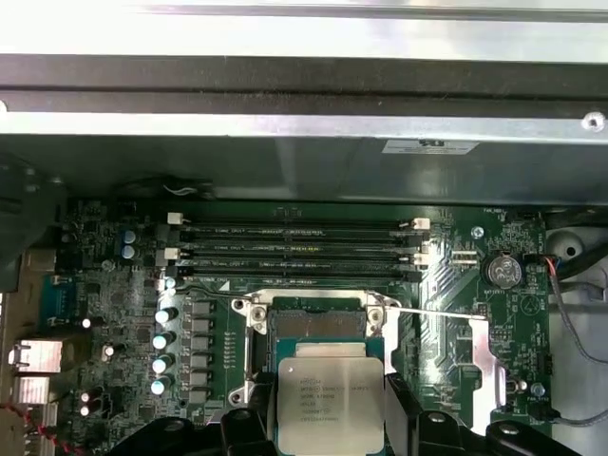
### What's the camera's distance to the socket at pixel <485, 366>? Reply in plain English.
The camera is 176 millimeters from the socket at pixel <485, 366>.

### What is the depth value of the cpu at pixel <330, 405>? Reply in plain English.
Somewhere near 150 millimeters.

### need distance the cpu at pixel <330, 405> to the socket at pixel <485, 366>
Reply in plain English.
Approximately 80 millimeters.

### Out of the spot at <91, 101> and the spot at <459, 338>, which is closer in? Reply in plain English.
The spot at <91, 101>.

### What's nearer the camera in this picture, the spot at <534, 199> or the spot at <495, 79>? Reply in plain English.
The closer one is the spot at <495, 79>.

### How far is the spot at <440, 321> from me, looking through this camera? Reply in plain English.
Approximately 229 millimeters.

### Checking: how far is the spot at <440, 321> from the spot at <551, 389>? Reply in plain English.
Roughly 90 millimeters.

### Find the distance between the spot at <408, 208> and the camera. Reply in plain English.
232 millimeters.

